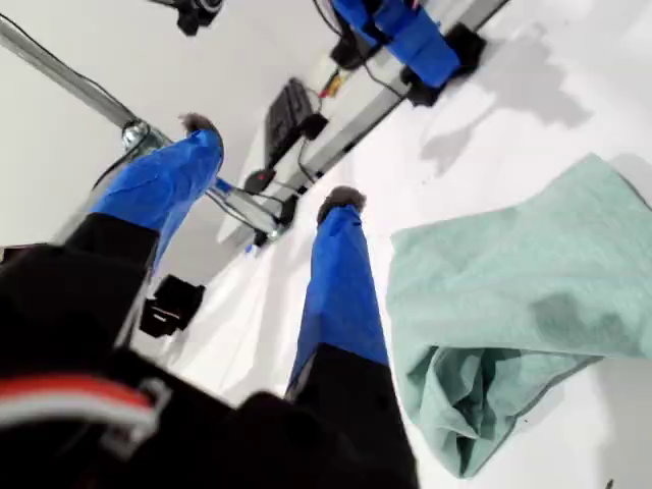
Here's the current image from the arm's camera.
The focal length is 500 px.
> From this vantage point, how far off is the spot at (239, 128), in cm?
139.7
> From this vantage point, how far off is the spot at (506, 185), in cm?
42.6
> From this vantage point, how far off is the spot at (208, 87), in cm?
131.7
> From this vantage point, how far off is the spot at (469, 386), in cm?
32.2
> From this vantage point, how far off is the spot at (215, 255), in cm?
151.5
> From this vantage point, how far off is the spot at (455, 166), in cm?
49.4
